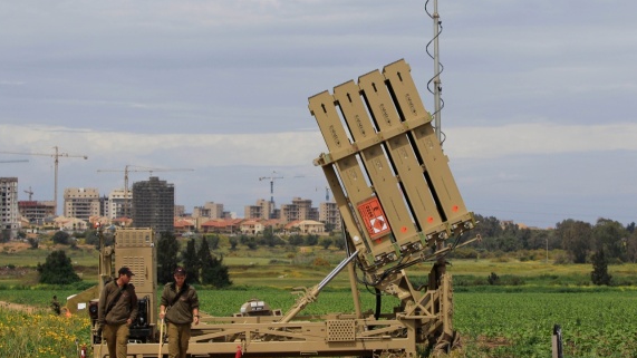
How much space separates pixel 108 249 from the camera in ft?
71.8

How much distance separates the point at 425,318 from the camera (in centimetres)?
2179

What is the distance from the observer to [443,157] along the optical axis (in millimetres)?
21788

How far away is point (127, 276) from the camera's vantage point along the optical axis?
19.4m

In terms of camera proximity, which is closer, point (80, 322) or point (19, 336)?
point (19, 336)

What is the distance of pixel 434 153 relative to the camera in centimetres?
2174

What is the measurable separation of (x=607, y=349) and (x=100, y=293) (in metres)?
13.6

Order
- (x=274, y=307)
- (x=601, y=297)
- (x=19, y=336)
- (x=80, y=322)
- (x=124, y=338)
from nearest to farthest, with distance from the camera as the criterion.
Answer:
(x=124, y=338) < (x=19, y=336) < (x=80, y=322) < (x=274, y=307) < (x=601, y=297)

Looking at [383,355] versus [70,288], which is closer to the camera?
[383,355]

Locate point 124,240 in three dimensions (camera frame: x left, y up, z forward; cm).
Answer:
(368, -116, 2182)

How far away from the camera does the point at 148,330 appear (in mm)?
21736

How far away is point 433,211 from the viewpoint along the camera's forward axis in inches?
858

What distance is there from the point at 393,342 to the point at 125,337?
519 centimetres

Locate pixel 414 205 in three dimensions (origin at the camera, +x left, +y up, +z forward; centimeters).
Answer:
(-182, -51, 2175)

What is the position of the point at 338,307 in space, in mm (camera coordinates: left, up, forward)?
(-844, -5389, 48298)

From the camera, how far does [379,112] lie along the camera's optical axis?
21.7 meters

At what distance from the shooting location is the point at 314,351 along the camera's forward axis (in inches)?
856

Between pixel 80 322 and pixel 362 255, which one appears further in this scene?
pixel 80 322

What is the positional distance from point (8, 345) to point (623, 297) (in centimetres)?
5191

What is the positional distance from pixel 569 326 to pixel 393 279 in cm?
1523

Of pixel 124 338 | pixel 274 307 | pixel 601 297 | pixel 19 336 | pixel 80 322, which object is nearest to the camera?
pixel 124 338

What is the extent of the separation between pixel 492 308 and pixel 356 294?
28608 millimetres

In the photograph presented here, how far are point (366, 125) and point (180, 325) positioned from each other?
534 cm
